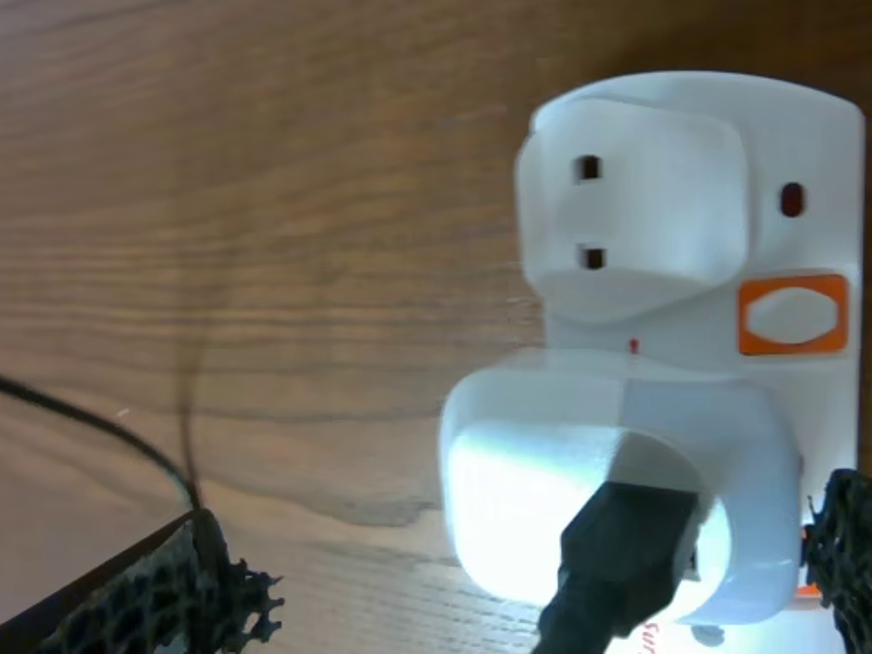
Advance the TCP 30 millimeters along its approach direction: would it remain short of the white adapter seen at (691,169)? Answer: yes
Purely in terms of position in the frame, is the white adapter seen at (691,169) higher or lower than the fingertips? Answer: higher
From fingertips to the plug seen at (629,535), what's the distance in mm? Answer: 21
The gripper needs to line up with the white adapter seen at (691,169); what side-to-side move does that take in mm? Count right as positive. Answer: 39
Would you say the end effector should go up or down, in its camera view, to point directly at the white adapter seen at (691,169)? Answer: up
